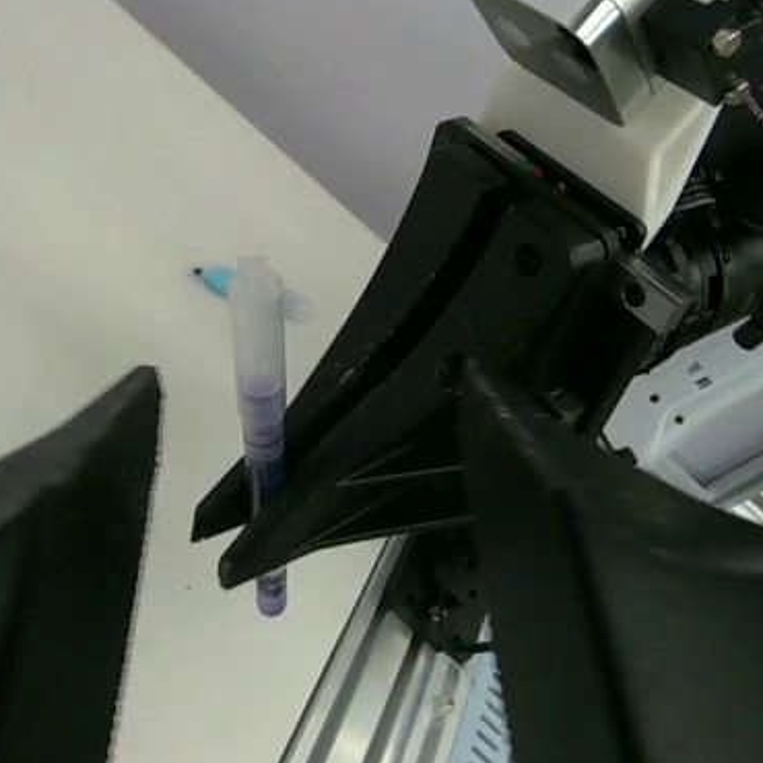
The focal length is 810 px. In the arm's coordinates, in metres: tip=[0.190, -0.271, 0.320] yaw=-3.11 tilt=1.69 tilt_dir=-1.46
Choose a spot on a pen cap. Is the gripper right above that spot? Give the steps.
Pen cap: pixel (269, 318)
Spot straight below the gripper: left of the picture
Offset right in the picture: about -0.004 m
Offset up in the picture: about 0.020 m
Picture right, in the arm's axes = (cos(yaw), sin(yaw)) = (cos(-3.11), sin(-3.11)) = (-1.000, -0.032)
Picture up, in the arm's axes = (-sin(yaw), cos(yaw)) = (0.032, -1.000)
Move = offset right * picture right + offset up * picture up = -0.004 * (-1.000, -0.032) + 0.020 * (0.032, -1.000) = (0.005, -0.020) m
New position = tip + move = (0.190, -0.271) + (0.005, -0.020) = (0.195, -0.291) m
Length of the move = sqrt(0.005^2 + (-0.020)^2) = 0.021 m
Lined up (within 0.02 m)? 0.021 >= 0.02, so no
